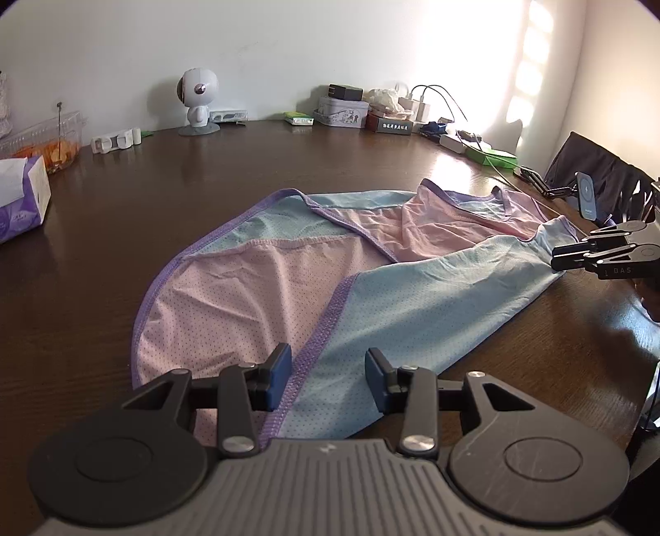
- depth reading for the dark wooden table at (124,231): 25 centimeters.
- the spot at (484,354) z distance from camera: 19 centimeters.
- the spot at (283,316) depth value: 19 centimeters.
